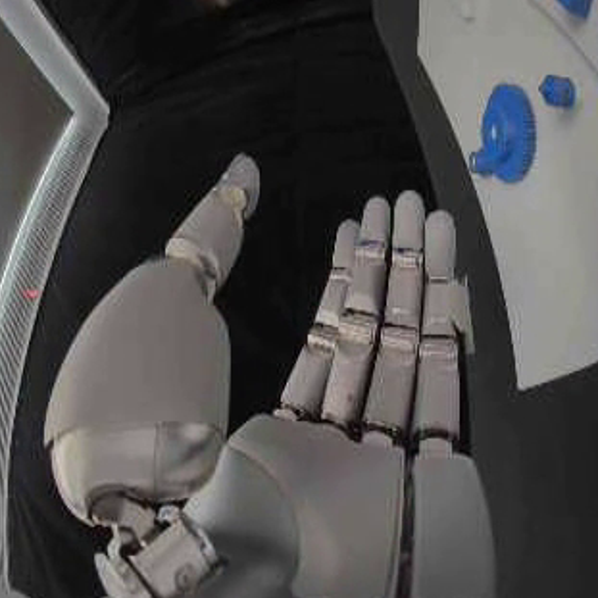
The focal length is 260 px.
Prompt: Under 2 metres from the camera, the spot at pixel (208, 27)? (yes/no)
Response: yes

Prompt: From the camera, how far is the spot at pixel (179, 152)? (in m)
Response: Close to 1.047 metres.

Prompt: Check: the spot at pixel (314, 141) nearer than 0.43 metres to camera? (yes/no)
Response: no

